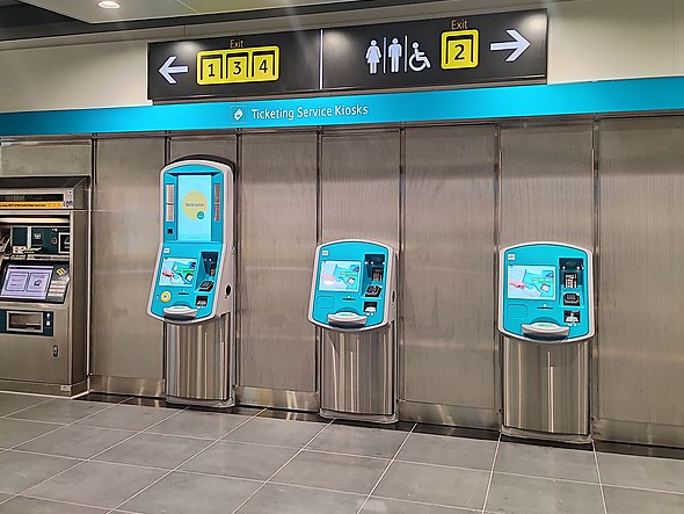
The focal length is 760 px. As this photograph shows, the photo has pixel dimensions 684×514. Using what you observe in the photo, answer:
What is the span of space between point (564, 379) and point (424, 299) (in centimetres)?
123

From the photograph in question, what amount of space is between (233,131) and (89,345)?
2455 mm

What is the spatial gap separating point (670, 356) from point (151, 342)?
4.34 m

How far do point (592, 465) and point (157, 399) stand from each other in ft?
12.3

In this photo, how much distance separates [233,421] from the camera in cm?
613

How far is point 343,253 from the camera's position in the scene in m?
6.17

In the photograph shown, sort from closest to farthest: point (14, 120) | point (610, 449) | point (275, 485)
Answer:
point (275, 485) → point (610, 449) → point (14, 120)

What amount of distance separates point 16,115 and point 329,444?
4044 mm

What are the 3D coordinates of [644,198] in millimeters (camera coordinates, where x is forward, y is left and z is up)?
(5674, -2234, 432)

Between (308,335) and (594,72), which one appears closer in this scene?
(594,72)

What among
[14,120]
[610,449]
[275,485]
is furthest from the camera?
[14,120]

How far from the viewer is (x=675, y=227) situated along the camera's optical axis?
5629 mm

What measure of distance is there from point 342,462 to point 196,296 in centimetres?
197

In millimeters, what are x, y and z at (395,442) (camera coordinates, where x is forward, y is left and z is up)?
(5644, -393, -1360)

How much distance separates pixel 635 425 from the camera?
5.74 m

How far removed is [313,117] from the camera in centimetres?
589

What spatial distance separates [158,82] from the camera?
6.32m

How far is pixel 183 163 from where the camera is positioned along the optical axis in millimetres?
6443

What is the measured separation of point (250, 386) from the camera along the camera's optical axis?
262 inches

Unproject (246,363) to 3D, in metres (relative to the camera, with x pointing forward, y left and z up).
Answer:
(6.66, 0.84, -0.93)

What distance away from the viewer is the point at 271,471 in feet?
16.1

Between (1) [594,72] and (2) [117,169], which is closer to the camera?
(1) [594,72]
